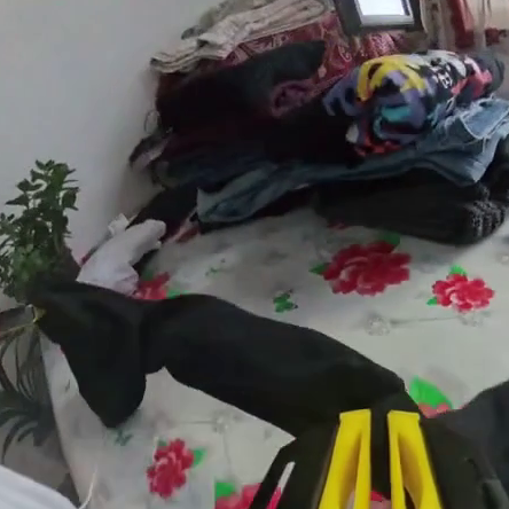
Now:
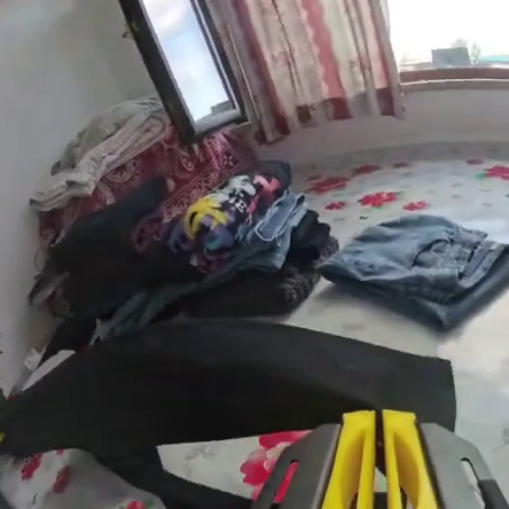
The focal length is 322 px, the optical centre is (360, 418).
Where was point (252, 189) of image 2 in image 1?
[462, 68]
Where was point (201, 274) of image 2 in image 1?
[356, 157]
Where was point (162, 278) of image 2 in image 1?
[298, 151]
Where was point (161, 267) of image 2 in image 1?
[301, 136]
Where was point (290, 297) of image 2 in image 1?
[475, 226]
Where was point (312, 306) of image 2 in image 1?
[500, 250]
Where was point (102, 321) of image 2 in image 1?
[206, 193]
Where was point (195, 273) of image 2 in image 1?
[348, 154]
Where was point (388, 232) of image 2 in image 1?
out of view
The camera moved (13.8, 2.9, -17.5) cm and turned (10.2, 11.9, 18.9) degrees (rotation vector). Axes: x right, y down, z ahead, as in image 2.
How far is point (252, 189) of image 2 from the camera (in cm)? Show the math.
Same point in image 1: (462, 68)
Lens distortion: too large to triangulate
Depth by eye: about 53.0 cm
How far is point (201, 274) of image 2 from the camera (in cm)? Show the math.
Same point in image 1: (356, 157)
Lens distortion: too large to triangulate
Depth by eye: about 60.2 cm
